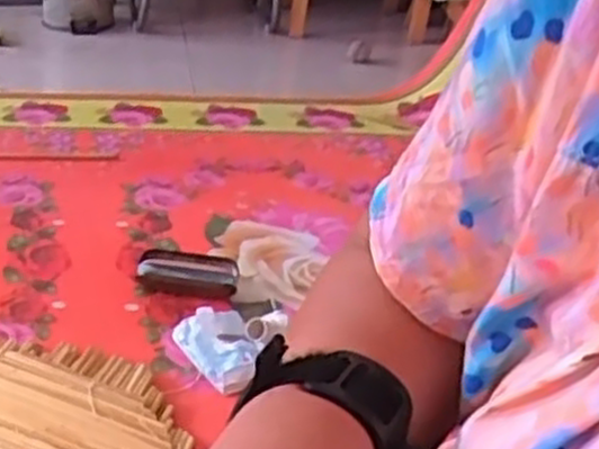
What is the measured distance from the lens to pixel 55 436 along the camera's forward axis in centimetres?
93.3

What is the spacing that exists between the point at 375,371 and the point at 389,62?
94.05 inches

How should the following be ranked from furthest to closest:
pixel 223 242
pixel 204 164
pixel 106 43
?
pixel 106 43
pixel 204 164
pixel 223 242

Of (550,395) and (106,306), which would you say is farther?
(106,306)

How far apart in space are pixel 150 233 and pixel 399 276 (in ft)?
3.771

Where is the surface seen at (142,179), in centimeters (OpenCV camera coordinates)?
(-29.9, -8.9, 162.1)

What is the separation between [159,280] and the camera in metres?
1.259

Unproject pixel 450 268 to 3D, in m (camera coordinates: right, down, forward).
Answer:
(0.051, 0.017, 0.331)

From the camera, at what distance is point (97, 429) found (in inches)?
37.73

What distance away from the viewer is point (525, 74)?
11.63 inches

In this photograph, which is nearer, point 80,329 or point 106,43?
point 80,329

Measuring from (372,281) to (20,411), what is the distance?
0.713 metres

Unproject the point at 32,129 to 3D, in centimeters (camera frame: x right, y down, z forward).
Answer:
(-56.8, -21.1, 177.2)

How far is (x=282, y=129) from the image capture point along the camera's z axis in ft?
6.594

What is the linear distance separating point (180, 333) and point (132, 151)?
0.684 meters

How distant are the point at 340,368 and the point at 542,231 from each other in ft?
0.254

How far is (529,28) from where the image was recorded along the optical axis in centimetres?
29.2

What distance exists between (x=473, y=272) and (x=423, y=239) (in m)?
0.021

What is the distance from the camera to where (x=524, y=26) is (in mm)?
293

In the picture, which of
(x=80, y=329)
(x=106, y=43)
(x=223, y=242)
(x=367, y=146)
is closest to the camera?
(x=80, y=329)

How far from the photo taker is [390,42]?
2783 mm

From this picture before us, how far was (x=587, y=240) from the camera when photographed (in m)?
0.281

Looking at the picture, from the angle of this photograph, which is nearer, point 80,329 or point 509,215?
point 509,215
